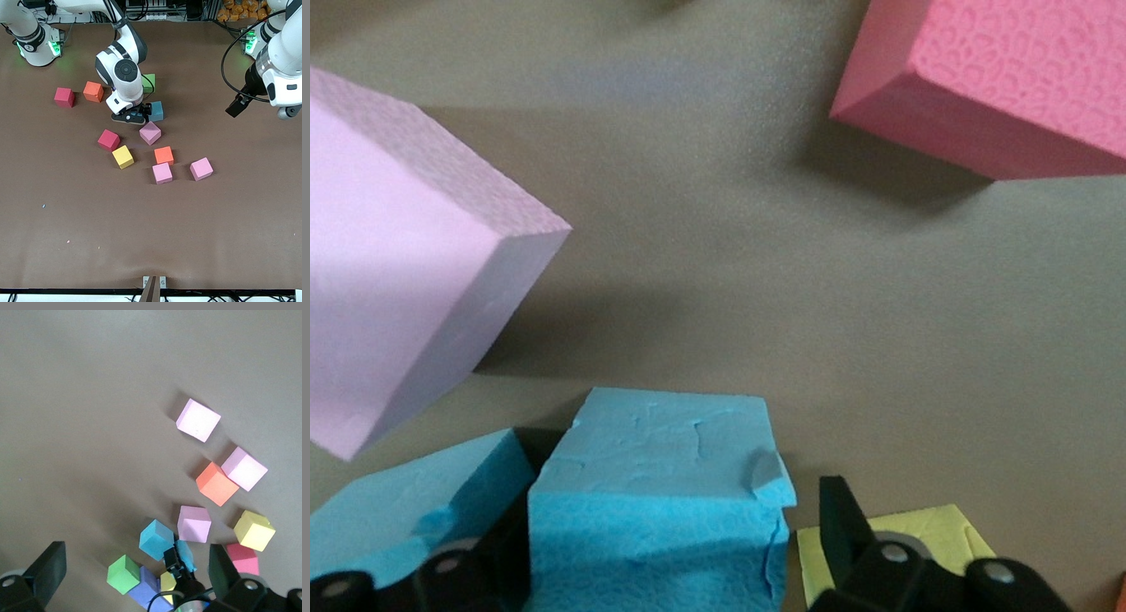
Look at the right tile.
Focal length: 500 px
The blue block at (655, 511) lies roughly 0.055m from the fingertips.
